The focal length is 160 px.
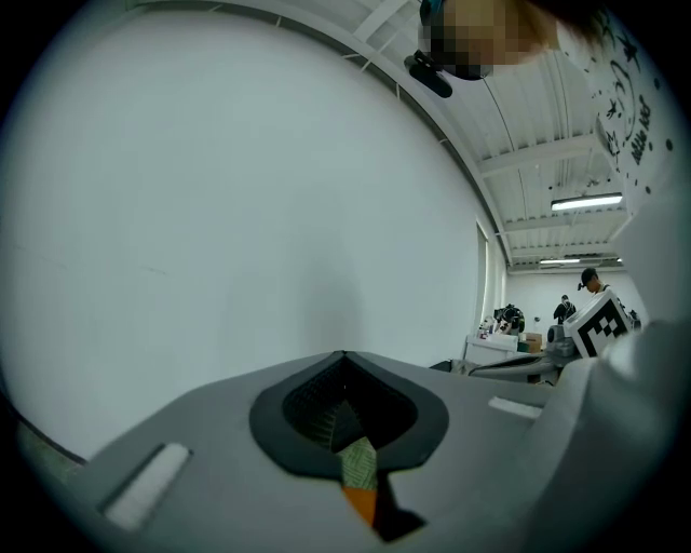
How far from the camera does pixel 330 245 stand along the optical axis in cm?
56.3

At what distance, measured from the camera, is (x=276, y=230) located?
18.19 inches

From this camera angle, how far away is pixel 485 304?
2469 mm

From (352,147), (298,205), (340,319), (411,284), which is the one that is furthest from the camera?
(411,284)

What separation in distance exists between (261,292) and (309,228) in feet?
0.825

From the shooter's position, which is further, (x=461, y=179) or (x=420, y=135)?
(x=461, y=179)

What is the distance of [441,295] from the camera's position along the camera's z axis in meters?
1.009

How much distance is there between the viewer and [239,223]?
0.401m

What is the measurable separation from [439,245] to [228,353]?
1.248 metres

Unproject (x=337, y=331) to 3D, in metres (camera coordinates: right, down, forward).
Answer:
(-0.029, 0.207, 0.563)

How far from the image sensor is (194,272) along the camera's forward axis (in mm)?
333

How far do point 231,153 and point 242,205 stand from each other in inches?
7.39

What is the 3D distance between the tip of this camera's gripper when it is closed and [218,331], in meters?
0.441

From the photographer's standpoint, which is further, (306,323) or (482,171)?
(482,171)

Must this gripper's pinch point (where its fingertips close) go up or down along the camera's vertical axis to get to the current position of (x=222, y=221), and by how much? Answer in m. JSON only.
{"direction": "up", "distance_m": 0.196}

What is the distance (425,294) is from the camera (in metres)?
0.896

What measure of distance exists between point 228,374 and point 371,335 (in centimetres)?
53.3

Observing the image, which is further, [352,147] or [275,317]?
[352,147]

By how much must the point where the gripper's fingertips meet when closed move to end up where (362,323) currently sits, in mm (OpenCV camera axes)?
(58, 146, 516)

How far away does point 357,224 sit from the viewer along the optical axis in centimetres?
63.4

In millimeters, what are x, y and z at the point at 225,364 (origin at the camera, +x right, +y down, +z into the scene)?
(-336, 255, 358)

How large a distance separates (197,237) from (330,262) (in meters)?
0.413

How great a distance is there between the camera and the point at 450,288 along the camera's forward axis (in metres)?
1.106

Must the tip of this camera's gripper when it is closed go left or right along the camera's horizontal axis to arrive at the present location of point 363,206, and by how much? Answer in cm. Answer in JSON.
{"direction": "right", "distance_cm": 6.7}

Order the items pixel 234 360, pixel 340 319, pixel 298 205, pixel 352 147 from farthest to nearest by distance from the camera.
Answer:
1. pixel 352 147
2. pixel 340 319
3. pixel 298 205
4. pixel 234 360

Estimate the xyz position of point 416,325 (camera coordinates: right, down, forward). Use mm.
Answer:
(392, 290, 836)

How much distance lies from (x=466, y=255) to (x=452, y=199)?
55.7 cm
